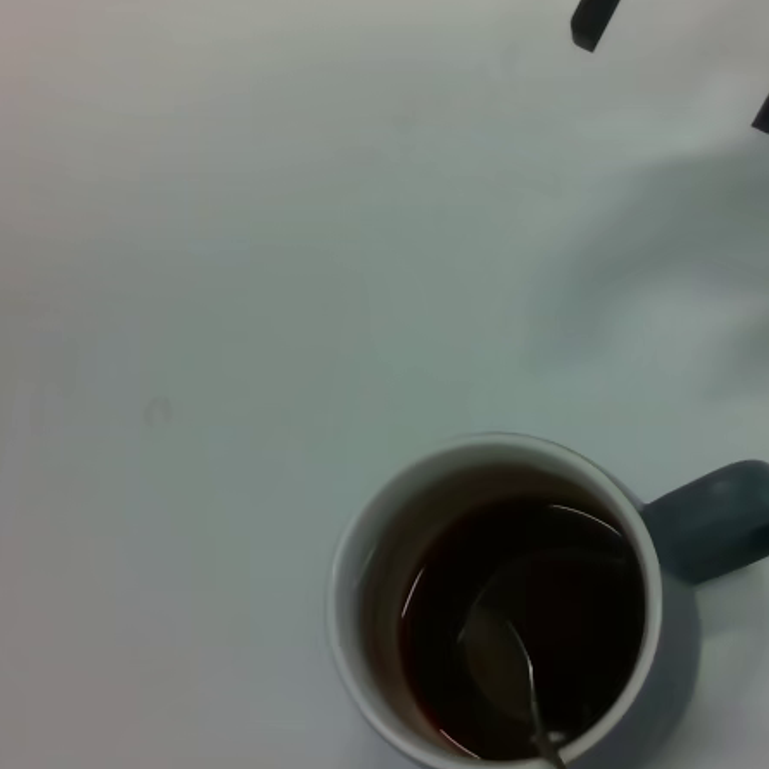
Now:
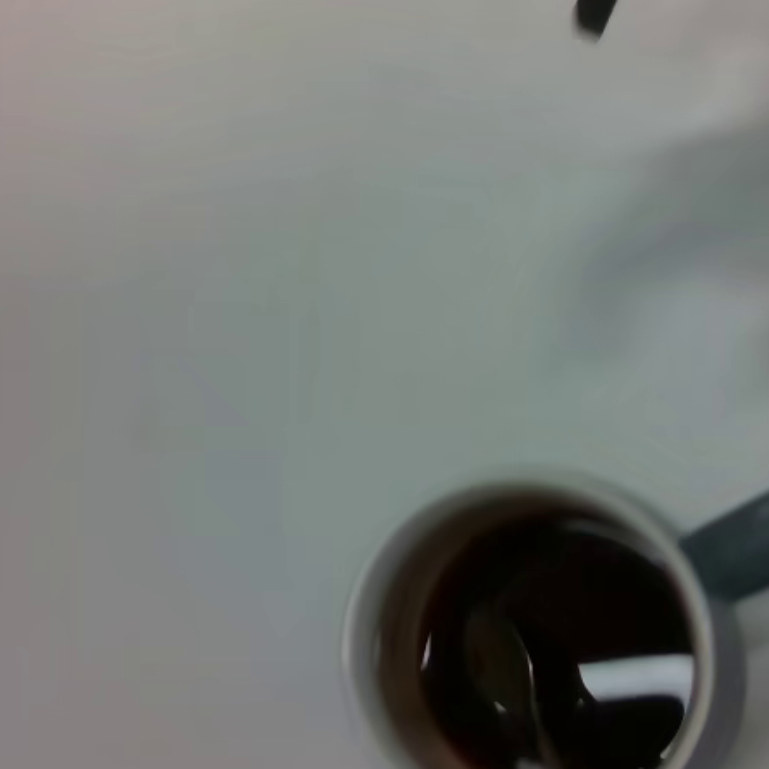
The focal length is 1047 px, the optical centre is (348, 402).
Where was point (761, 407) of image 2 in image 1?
[731, 413]
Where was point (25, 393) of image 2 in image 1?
[50, 365]
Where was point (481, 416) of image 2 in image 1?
[474, 408]
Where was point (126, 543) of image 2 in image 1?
[134, 508]
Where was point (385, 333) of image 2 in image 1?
[390, 328]
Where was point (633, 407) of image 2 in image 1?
[614, 407]
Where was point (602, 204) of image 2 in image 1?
[598, 222]
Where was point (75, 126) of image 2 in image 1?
[116, 124]
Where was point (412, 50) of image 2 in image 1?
[434, 74]
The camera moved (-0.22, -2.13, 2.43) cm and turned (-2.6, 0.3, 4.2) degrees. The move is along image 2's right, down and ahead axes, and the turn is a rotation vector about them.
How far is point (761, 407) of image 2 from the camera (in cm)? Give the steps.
Same point in image 1: (731, 413)
Lens distortion: small
With the camera's turn undone = (731, 413) rotated by (2.6, -0.3, -4.2) degrees = (723, 338)
Parallax in y = 338 - 407 = -69 px
Pixels from centre = 338 - 402 = -64 px
Depth = (focal length × move down - pixels from centre × move ahead) / parallax = (1047 × (-2.13) - (-64) × 2.43) / (-69) = (-2230.11 - (-155.52)) / (-69) = -2074.59 / (-69) = 30.1 cm
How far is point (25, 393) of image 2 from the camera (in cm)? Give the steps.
Same point in image 1: (50, 365)
Lens distortion: small
With the camera's turn undone = (50, 365) rotated by (2.6, -0.3, -4.2) degrees = (40, 340)
Parallax in y = 340 - 393 = -53 px
Pixels from centre = 340 - 402 = -62 px
Depth = (focal length × move down - pixels from centre × move ahead) / parallax = (1047 × (-2.13) - (-62) × 2.43) / (-53) = (-2230.11 - (-150.66)) / (-53) = -2079.45 / (-53) = 39.2 cm
